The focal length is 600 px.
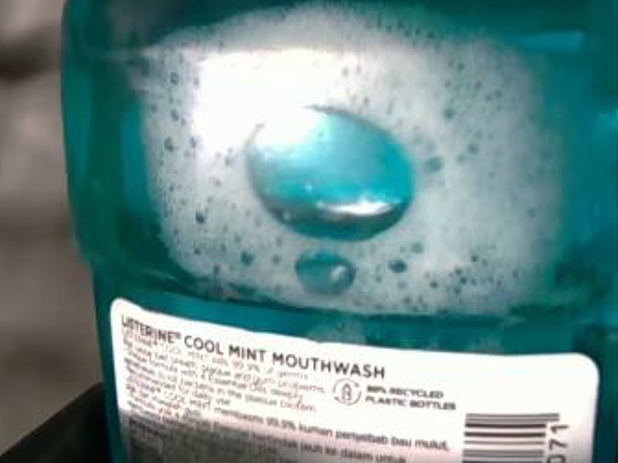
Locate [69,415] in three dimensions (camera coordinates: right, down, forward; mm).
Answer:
(-33, 26, 85)

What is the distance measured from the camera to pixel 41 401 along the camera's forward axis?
0.128 metres

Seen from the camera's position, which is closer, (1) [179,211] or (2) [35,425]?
(1) [179,211]

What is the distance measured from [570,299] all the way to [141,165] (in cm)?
4.4

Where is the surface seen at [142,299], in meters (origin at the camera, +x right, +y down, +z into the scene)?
(-0.017, 0.007, 0.064)

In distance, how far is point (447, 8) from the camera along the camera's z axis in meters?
0.052

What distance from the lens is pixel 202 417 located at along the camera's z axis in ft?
0.214

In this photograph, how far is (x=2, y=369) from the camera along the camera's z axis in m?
0.128

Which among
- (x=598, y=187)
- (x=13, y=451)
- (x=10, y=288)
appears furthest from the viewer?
(x=10, y=288)

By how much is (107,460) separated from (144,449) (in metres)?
0.026

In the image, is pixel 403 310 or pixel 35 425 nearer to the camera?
pixel 403 310

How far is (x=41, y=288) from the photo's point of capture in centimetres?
12.2

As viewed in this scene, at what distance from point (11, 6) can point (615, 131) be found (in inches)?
4.09

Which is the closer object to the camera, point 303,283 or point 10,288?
point 303,283

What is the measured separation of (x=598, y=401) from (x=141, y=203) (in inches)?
1.95

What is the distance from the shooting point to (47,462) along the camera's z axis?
7.6 cm

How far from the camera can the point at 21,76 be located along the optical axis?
112mm

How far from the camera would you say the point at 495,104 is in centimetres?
5.3

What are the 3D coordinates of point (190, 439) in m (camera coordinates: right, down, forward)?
(-0.013, 0.023, 0.067)

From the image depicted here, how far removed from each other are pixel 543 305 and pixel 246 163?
0.031 m

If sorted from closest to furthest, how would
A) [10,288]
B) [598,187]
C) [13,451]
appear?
[598,187]
[13,451]
[10,288]

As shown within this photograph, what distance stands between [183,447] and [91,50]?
0.044 metres

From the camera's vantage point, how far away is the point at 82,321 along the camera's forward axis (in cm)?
12.2
